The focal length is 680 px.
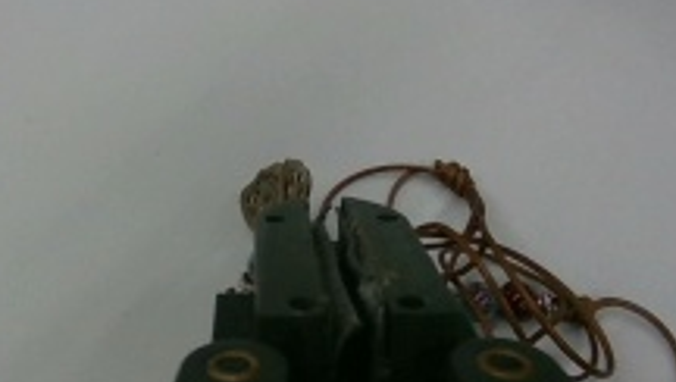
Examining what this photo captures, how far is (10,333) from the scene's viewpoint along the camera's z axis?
154mm

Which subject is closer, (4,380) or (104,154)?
(4,380)

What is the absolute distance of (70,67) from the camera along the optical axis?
18.6 centimetres

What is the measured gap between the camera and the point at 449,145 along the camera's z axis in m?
0.160

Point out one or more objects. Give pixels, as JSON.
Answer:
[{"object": "small knotted bead", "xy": [280, 189]}]

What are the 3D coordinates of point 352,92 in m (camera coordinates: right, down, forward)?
(0.003, -0.024, 0.169)

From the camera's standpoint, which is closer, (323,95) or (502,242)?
(502,242)

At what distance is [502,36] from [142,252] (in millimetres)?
102

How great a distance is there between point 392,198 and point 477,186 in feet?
0.061

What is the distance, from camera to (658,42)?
0.163 meters

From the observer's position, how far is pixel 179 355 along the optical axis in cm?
14.8

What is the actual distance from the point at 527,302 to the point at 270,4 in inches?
4.01

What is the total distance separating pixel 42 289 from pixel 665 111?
0.149 meters

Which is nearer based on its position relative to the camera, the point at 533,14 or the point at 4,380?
the point at 4,380

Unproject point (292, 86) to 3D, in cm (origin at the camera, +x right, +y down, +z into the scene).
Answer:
(-1.2, -2.6, 17.2)

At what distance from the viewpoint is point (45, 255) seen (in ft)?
0.532

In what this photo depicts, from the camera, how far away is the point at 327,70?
0.173m

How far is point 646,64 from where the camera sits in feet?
0.530
